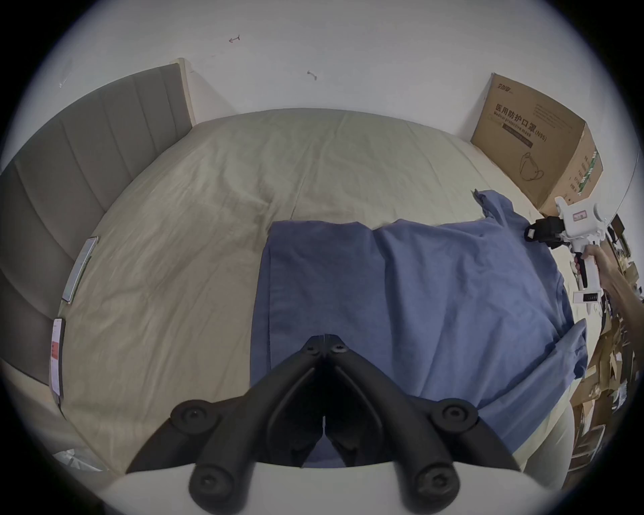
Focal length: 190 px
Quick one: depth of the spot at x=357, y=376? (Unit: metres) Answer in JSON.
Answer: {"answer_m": 0.067}
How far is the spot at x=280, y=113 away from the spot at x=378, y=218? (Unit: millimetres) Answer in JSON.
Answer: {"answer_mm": 680}
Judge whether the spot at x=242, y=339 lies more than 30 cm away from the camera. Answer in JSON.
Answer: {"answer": false}
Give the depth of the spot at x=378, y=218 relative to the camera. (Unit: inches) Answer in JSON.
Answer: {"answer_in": 10.4}
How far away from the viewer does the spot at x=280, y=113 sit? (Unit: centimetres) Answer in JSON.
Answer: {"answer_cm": 61.5}
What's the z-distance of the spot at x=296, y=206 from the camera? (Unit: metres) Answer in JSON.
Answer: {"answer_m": 0.270}
